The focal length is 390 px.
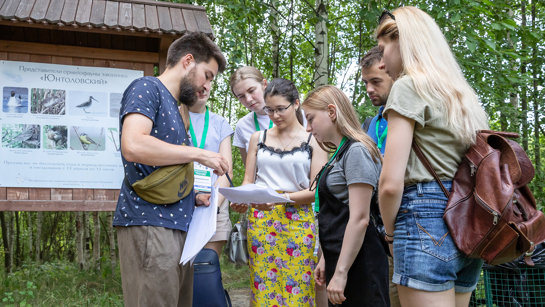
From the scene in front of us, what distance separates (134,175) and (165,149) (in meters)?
0.25

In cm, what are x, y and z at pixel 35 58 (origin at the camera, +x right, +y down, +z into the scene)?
(-213, -85, 354)

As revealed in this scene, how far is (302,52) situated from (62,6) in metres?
6.97

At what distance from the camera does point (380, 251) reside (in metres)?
2.10

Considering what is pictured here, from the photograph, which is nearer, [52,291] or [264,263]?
[264,263]

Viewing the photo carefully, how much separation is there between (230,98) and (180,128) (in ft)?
33.4

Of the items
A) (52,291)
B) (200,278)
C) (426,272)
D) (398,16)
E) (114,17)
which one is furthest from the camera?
(52,291)

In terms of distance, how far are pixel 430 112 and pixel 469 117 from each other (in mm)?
178

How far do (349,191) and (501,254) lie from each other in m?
0.79

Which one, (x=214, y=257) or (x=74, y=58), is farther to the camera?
(x=74, y=58)

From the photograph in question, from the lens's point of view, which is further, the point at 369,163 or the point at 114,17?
the point at 114,17

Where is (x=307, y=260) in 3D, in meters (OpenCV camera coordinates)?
(0.25, 0.76, 2.80)

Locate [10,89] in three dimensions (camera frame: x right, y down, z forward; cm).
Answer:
(-230, -56, 344)

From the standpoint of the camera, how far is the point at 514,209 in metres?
1.38

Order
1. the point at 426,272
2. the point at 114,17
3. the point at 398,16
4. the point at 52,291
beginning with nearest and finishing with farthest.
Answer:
the point at 426,272
the point at 398,16
the point at 114,17
the point at 52,291

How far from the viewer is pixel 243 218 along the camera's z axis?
3.31m

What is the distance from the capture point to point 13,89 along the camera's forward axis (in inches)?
136

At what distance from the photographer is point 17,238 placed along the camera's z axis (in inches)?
446

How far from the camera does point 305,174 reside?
2955 mm

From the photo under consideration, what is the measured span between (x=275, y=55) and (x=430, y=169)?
6.73 meters

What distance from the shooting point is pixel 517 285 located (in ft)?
9.28

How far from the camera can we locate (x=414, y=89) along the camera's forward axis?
58.4 inches

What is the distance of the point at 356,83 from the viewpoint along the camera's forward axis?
28.9 feet
